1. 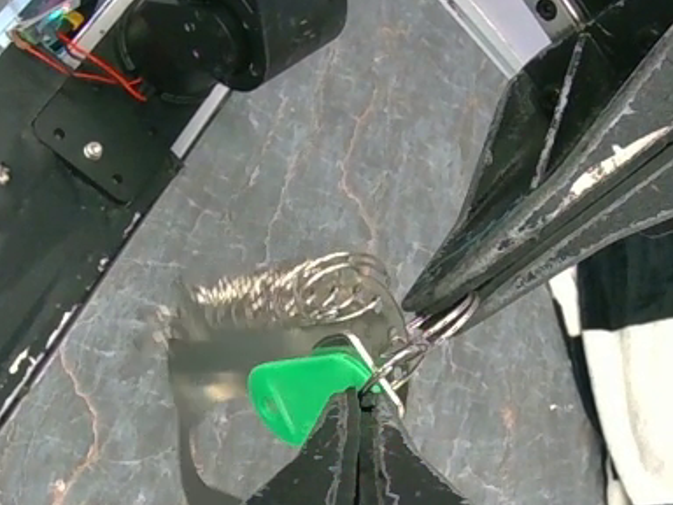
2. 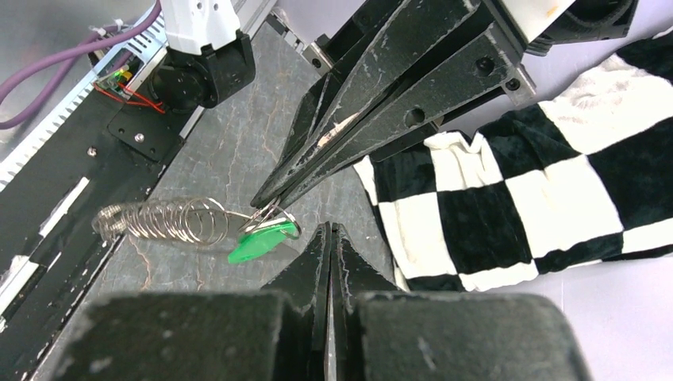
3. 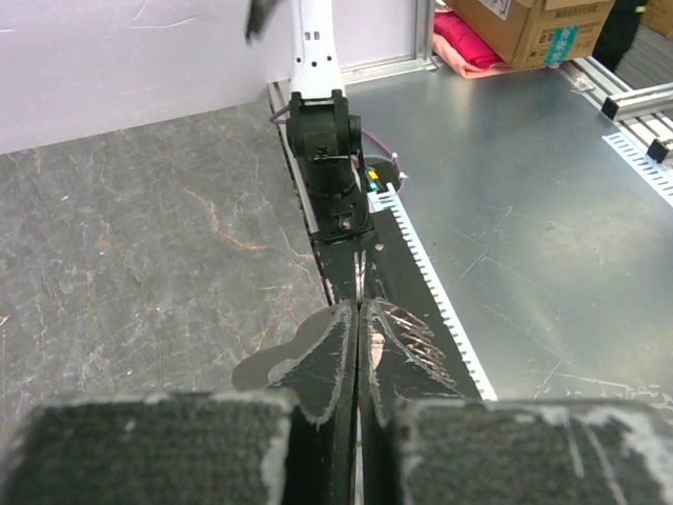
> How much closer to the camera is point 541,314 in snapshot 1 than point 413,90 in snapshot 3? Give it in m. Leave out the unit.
0.127
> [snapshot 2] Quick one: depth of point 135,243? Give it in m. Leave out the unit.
0.408
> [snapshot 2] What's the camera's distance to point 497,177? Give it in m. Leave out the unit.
0.593
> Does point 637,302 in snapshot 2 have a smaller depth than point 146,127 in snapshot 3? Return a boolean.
true
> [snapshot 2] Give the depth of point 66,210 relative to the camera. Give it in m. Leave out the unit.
0.367
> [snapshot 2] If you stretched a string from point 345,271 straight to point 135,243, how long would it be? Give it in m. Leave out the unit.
0.401
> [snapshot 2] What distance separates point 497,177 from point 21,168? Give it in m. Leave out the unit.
0.649
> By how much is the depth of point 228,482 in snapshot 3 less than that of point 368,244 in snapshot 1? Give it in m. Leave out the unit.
0.540
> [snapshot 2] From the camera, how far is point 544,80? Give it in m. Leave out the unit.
0.628
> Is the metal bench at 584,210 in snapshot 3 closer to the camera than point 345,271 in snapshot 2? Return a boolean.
false
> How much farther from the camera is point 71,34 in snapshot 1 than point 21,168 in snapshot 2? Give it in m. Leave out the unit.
0.116
